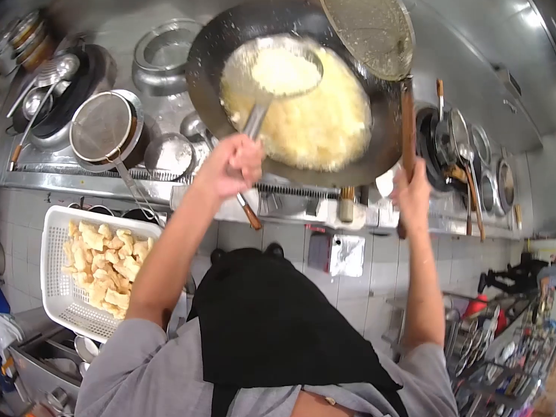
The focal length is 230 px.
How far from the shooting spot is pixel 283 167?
62.7 centimetres

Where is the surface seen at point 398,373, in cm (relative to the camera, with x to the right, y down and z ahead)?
(16.6, 22.7, 22.6)

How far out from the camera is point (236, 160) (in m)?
0.335

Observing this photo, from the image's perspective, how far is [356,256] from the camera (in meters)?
1.342

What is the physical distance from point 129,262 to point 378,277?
1828 millimetres

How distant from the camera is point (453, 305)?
65.19 inches

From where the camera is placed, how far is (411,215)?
0.363m

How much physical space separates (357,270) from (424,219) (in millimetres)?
1079

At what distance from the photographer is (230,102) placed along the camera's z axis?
2.054 ft

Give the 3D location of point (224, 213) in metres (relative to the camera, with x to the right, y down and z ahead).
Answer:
(-0.172, 0.016, 0.727)

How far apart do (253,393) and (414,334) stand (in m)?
0.351

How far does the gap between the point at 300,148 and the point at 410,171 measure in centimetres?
32.9

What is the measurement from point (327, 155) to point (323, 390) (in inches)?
23.46

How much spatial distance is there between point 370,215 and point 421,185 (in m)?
0.549

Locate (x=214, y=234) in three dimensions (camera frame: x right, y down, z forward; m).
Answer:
(-0.419, 0.173, 1.490)

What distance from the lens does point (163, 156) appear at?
2.560 feet

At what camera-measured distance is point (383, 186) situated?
808 millimetres

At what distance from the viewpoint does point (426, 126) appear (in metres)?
0.923
